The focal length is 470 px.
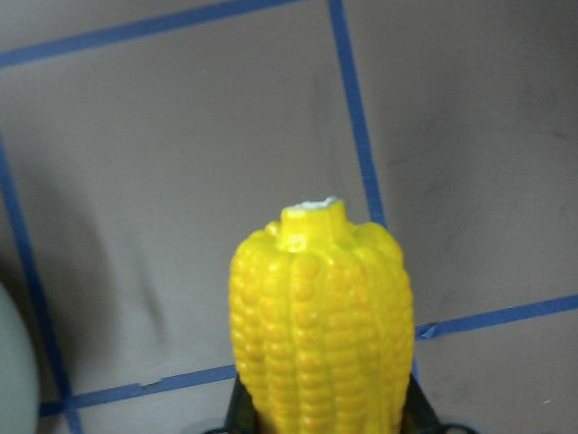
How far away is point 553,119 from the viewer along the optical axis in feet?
1.02

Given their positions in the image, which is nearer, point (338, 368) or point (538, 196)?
point (338, 368)

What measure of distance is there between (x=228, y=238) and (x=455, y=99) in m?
0.18

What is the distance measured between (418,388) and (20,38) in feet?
1.05

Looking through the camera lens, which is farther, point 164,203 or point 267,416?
point 164,203

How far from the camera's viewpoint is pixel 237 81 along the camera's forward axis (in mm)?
311

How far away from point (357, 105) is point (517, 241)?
0.467 ft

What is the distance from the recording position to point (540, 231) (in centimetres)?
31.8

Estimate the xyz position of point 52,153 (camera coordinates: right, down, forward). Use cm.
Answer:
(-15.8, -4.2, 31.5)

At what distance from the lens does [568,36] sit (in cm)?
30.7

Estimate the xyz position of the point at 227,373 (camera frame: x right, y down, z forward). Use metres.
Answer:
(-0.044, 0.110, 0.329)

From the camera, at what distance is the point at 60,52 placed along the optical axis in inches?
12.19

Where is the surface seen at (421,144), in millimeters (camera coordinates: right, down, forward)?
(87, -48, 314)

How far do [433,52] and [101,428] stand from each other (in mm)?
345

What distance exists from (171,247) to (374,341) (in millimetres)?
228

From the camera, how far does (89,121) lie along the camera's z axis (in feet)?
1.03

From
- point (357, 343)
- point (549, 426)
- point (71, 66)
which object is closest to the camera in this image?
point (357, 343)

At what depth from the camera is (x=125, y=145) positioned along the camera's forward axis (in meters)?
0.32

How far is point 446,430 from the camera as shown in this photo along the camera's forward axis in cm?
11.2

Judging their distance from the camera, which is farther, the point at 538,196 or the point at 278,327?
the point at 538,196

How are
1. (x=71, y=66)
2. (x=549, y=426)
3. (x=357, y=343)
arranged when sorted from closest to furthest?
(x=357, y=343), (x=71, y=66), (x=549, y=426)

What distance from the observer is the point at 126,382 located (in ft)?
1.08

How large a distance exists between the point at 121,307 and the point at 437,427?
261mm
